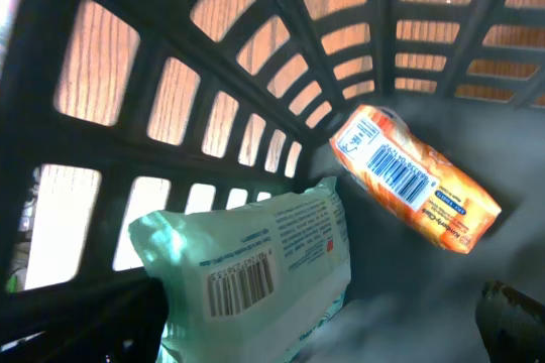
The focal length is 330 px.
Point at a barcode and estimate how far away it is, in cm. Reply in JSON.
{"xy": [240, 285], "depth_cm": 10.0}
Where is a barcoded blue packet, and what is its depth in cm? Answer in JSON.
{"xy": [249, 262], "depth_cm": 10.5}
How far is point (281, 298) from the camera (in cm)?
11.6
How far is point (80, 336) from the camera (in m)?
0.066
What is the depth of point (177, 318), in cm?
9.0
